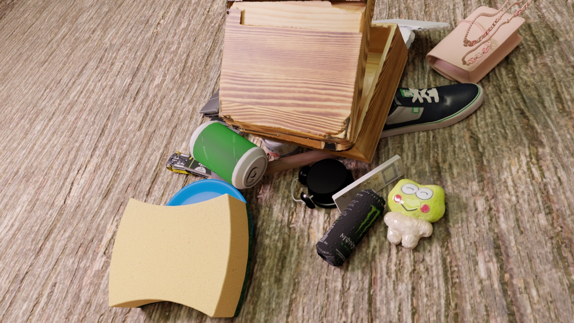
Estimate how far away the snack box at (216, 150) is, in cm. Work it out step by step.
Edges: (190, 138), (251, 177)
Real size ~ 16.4 cm
Size in pixels = sqrt((251 - 190)**2 + (177 - 138)**2) = 72 px
Focal length ~ 410 px
Depth = focal length * real size / size in pixels = 410 * 16.4 / 72 = 93.4 cm
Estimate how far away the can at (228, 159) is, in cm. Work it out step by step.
Edges: (193, 131), (261, 177)
Real size ~ 15.7 cm
Size in pixels = sqrt((261 - 193)**2 + (177 - 131)**2) = 82 px
Depth = focal length * real size / size in pixels = 410 * 15.7 / 82 = 78.5 cm
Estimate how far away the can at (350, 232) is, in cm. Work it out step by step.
Edges: (378, 193), (324, 260)
Real size ~ 14.2 cm
Size in pixels = sqrt((378 - 324)**2 + (260 - 193)**2) = 86 px
Depth = focal length * real size / size in pixels = 410 * 14.2 / 86 = 67.7 cm
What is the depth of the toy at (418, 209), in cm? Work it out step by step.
Edges: (409, 179), (409, 248)
Real size ~ 11.2 cm
Size in pixels = 248 - 179 = 69 px
Depth = focal length * real size / size in pixels = 410 * 11.2 / 69 = 66.6 cm
